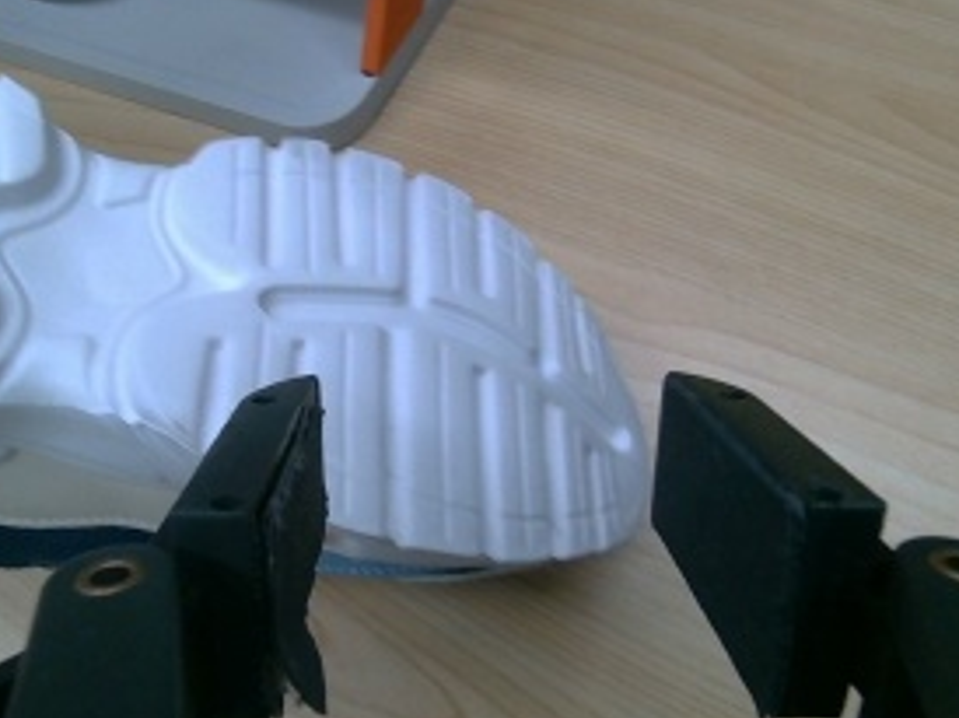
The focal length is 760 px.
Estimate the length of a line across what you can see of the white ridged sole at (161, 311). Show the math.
Real span ≈ 7.9 cm
Edges: (125, 523), (188, 161)
Span in pixels = √((188 - 125)² + (523 - 161)²) = 367 px
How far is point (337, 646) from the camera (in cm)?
19.6
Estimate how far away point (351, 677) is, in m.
0.19
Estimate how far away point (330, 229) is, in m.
0.17
